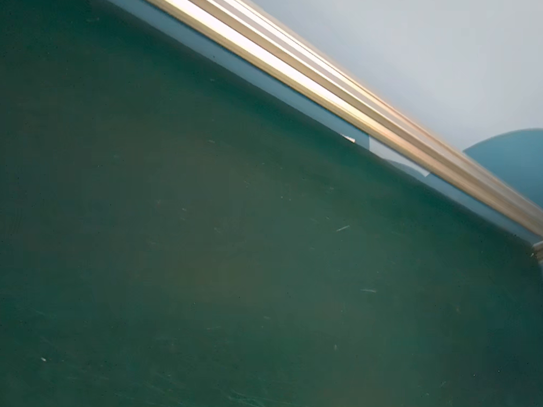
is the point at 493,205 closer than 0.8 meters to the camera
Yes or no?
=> Yes.
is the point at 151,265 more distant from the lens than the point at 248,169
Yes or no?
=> No.
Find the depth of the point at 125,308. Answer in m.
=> ~0.275 meters.
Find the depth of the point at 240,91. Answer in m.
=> ~0.397 meters.
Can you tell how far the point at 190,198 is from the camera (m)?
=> ~0.329 meters.
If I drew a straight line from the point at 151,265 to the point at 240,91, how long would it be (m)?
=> ~0.189 meters.
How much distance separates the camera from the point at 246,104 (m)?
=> ~0.395 meters.
